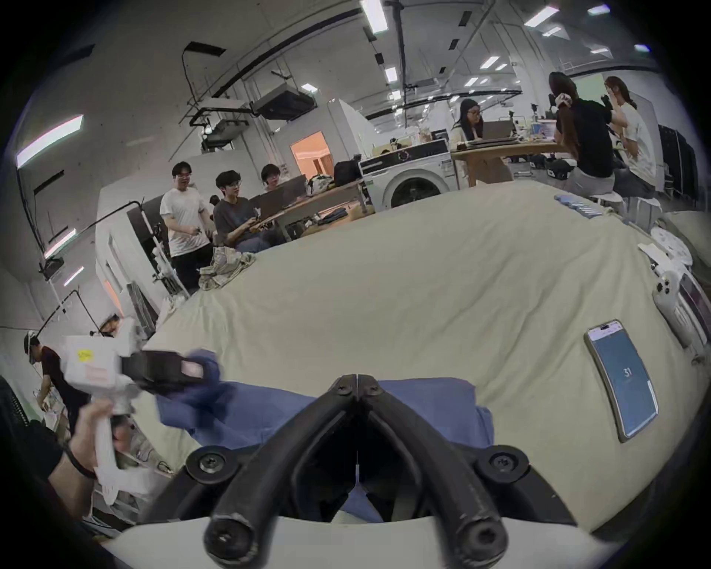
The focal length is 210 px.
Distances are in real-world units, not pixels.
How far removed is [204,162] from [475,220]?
6.131m

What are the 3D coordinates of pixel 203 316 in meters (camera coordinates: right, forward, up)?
(-0.567, 0.647, -0.119)

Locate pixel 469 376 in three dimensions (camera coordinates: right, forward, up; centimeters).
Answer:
(12.6, 19.7, -10.2)

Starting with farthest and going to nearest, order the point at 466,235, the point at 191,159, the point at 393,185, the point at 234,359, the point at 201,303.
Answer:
the point at 191,159
the point at 393,185
the point at 201,303
the point at 466,235
the point at 234,359

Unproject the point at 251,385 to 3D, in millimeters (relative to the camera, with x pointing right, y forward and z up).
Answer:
(-171, 294, -164)

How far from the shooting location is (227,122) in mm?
3661

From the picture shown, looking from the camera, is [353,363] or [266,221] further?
[266,221]

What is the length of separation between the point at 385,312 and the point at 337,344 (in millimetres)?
94

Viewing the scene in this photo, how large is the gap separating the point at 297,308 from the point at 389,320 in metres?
0.229

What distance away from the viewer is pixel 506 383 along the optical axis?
0.170m

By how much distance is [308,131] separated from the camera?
5.010m

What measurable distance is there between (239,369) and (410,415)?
14.95 inches

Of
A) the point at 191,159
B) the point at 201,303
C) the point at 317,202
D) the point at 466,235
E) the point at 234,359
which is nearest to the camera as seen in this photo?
the point at 234,359

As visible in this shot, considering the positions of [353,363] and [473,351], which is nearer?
[473,351]

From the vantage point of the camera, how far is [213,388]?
216 millimetres

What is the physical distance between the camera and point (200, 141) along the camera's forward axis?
13.012 feet

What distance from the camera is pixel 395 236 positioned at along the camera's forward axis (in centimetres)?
62.4

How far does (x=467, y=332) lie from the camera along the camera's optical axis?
0.248 metres

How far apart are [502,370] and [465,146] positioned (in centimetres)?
141.9

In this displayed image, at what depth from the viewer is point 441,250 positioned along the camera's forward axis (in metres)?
0.448

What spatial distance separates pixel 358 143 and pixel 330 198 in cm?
520.9

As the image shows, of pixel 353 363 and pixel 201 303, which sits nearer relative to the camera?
pixel 353 363

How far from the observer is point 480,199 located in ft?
2.174
